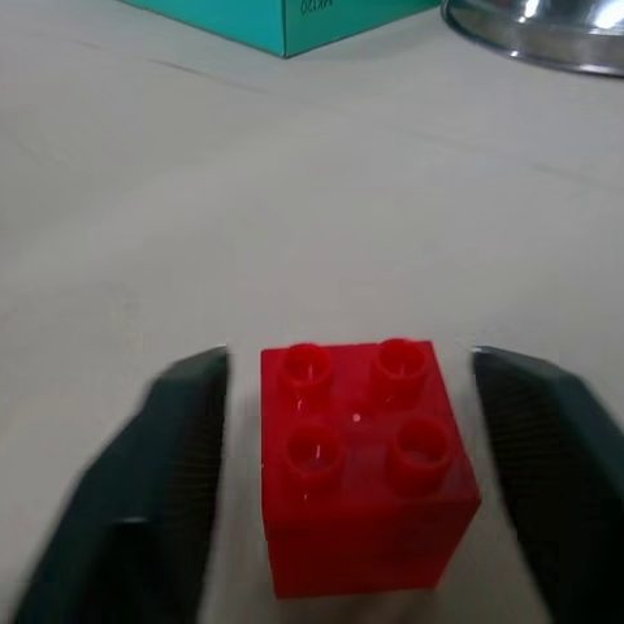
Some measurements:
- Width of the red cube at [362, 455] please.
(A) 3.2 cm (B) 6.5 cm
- (A) 3.2 cm
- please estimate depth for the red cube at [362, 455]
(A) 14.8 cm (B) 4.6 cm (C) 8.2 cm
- (C) 8.2 cm
